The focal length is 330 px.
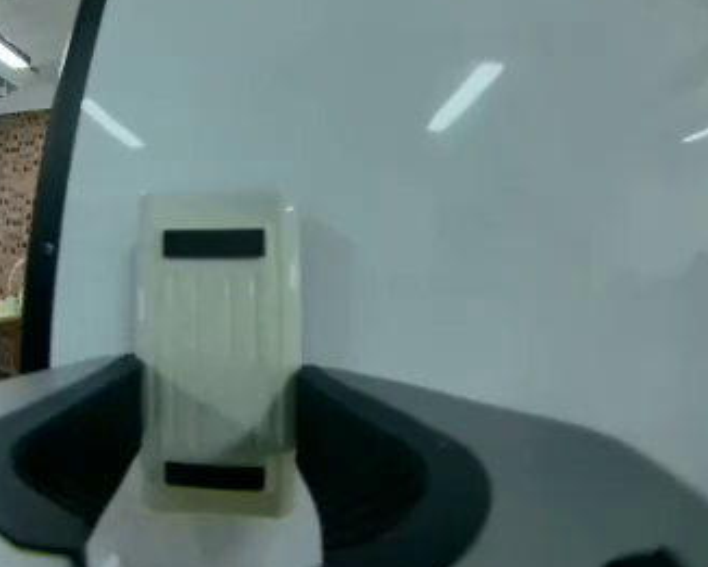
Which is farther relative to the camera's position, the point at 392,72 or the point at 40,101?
the point at 40,101

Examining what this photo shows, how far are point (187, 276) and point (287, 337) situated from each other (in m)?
0.038

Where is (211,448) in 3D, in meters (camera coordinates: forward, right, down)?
(0.113, -0.046, 0.063)

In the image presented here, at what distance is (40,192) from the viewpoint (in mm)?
105

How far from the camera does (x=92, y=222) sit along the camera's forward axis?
11.8 centimetres

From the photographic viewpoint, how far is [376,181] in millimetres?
152

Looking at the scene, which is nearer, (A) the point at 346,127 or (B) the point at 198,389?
(B) the point at 198,389

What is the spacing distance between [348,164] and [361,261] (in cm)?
4.5

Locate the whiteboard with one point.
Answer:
(507, 185)

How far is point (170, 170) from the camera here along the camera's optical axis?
12.7 cm

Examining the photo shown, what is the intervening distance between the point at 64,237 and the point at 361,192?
144 mm

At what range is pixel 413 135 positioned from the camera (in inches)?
6.15

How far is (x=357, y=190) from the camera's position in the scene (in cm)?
15.0

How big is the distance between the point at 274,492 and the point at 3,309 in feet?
8.810

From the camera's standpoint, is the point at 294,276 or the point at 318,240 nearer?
the point at 294,276

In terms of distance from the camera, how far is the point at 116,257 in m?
0.124

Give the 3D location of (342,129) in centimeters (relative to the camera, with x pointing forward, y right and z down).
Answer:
(14.7, -0.2, -7.1)

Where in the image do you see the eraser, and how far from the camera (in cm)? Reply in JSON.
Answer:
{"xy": [222, 333], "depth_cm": 10.3}

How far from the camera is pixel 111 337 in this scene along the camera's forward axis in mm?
126
